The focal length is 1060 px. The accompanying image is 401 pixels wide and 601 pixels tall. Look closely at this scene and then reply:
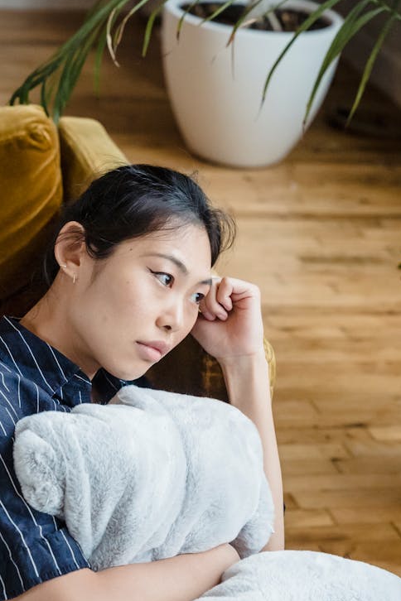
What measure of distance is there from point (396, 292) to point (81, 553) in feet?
7.22

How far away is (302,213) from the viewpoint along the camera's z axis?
3.50 metres

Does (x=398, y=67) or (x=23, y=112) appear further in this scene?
(x=398, y=67)

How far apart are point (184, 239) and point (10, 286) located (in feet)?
2.11

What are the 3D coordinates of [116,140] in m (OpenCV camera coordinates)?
(-0.30, -0.58, 3.84)

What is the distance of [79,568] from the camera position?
1019mm

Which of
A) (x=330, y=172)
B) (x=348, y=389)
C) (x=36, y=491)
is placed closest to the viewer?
(x=36, y=491)

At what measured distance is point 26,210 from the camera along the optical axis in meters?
1.73

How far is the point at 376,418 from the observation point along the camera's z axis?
2511 mm

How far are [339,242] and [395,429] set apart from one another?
1.00m

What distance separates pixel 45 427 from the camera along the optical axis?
1036mm

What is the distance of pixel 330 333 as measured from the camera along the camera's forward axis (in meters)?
2.84

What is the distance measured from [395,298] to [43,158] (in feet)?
5.18

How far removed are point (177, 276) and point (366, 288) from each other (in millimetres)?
1972

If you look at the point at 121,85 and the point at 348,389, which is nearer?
the point at 348,389

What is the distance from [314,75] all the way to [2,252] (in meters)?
2.14

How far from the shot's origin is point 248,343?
1.40 m

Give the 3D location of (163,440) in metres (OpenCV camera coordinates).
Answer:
(-0.04, 0.15, 1.10)

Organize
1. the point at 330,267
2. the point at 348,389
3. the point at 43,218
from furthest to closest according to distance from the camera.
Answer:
the point at 330,267
the point at 348,389
the point at 43,218

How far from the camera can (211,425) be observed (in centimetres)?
117

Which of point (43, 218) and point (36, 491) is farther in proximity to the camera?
point (43, 218)

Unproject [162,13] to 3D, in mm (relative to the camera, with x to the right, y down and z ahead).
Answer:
(-145, -1100, 4109)

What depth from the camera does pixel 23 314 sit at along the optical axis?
1726mm
